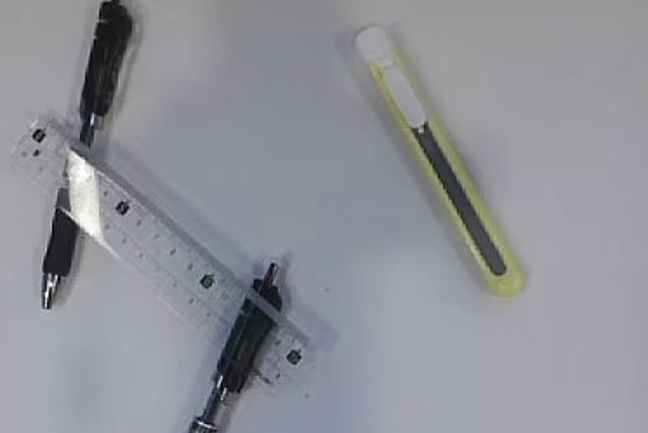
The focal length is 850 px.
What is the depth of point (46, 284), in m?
0.377
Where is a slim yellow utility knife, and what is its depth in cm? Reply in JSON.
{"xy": [438, 159], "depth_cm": 35.9}
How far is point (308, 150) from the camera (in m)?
0.374
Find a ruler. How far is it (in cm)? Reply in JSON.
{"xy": [117, 207], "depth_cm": 37.2}
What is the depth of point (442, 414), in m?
0.362
